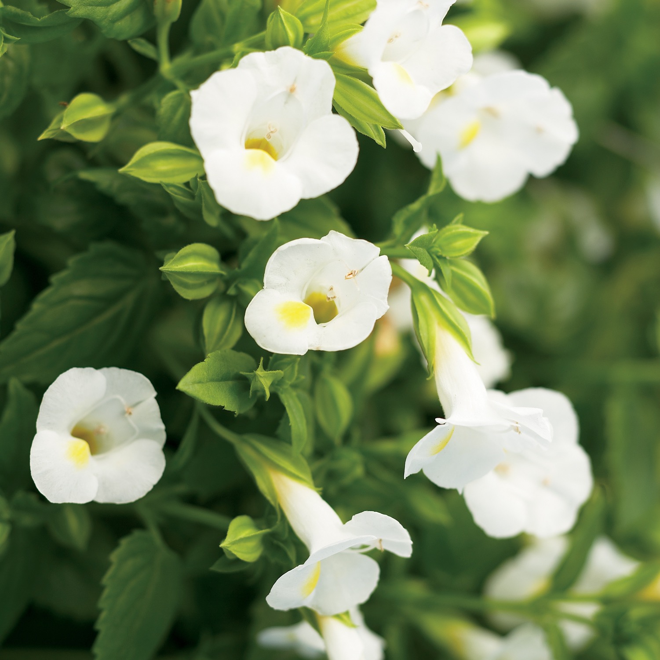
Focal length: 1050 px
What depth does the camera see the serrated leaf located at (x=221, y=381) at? 17.1 cm.
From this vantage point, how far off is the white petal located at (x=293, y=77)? 16.2 cm.
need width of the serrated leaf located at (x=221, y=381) 0.9 cm.
